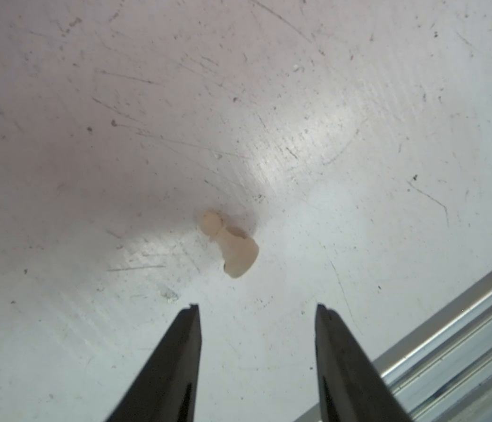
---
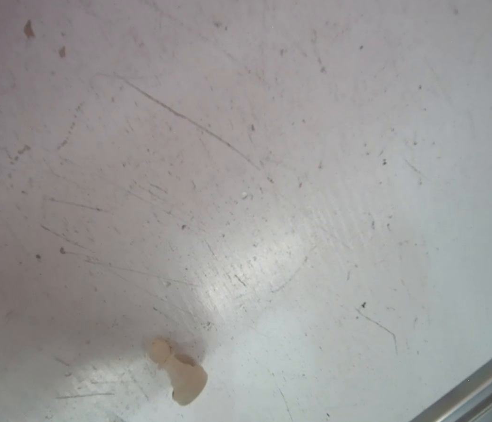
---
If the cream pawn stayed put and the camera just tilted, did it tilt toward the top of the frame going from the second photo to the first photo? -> no
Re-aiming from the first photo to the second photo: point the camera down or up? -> up
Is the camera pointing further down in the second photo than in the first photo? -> no
